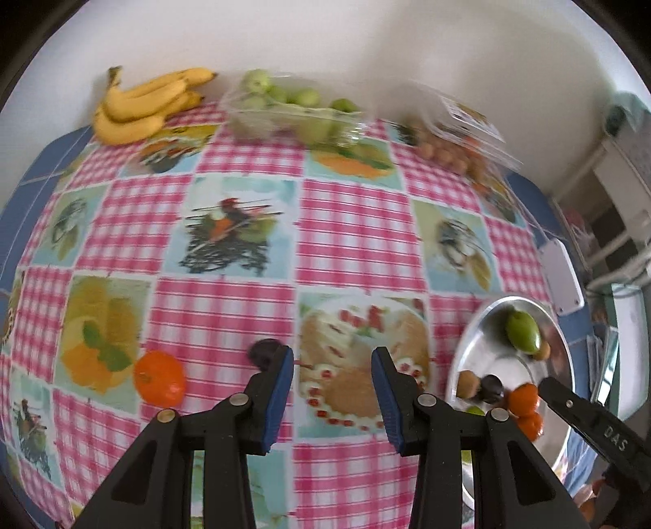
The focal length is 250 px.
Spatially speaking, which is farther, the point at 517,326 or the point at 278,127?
the point at 278,127

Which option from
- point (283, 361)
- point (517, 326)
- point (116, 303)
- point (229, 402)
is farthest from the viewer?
point (517, 326)

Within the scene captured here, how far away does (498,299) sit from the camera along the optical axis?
0.198 meters

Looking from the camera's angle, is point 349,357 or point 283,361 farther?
point 349,357

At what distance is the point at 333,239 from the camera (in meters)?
0.226

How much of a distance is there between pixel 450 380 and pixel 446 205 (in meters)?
0.215

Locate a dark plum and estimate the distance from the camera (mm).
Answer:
(263, 353), 155 mm

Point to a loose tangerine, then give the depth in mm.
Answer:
[160, 379], 123 mm

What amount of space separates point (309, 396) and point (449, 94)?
0.474 m

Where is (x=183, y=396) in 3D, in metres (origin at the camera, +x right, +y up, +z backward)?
(-0.108, -0.081, -0.148)

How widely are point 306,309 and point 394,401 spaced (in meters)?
0.125

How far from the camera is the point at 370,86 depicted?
0.300m

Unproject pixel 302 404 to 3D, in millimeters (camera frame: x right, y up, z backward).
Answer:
(-20, -85, -165)

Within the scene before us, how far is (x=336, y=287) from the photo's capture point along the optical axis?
206mm

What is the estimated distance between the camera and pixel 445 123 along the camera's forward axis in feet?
0.793

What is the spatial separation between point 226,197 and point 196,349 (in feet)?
0.482

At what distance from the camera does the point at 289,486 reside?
13.7cm

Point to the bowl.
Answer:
[480, 334]

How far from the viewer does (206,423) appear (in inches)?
2.54

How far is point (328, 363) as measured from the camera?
181mm
